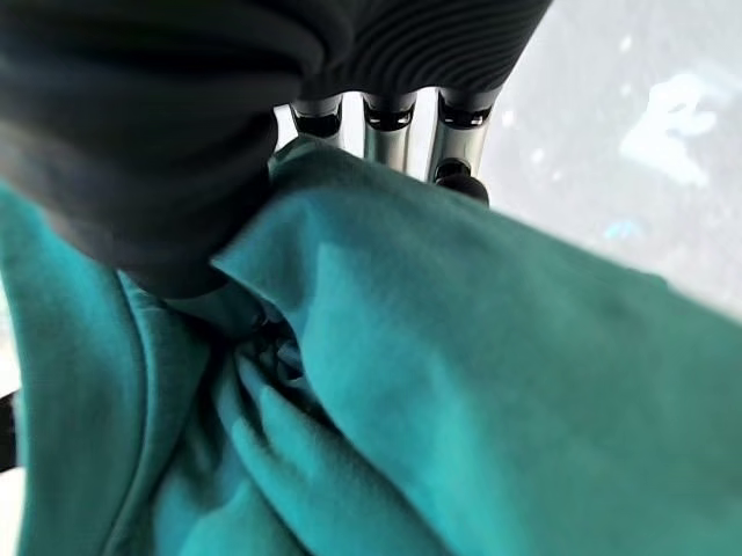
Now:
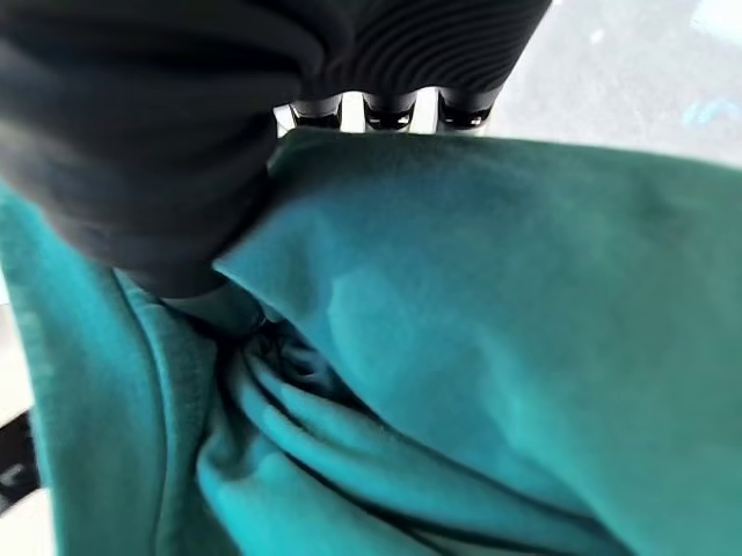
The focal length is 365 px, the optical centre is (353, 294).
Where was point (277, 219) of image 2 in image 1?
moved
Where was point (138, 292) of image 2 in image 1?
moved
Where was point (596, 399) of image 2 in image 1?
out of view
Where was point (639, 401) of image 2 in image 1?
out of view
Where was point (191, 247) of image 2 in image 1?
on the gripper
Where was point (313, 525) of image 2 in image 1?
out of view
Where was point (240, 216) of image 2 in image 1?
on the gripper
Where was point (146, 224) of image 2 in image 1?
on the gripper
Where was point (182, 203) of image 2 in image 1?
on the gripper
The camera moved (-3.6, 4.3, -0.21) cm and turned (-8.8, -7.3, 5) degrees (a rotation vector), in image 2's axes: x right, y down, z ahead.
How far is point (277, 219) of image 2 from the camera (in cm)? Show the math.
In image 1: it moved, so can't triangulate
Estimated depth ≈ 6.9 cm
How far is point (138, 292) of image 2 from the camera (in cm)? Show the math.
In image 1: it moved, so can't triangulate
Estimated depth ≈ 7.7 cm
